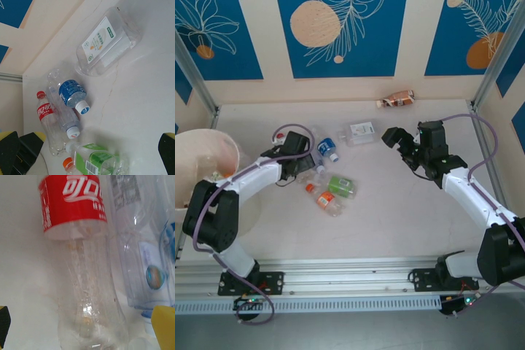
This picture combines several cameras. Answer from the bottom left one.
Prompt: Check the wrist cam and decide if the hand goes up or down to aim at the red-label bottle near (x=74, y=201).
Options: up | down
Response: up

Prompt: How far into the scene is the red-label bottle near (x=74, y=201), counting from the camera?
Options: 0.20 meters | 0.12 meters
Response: 0.12 meters

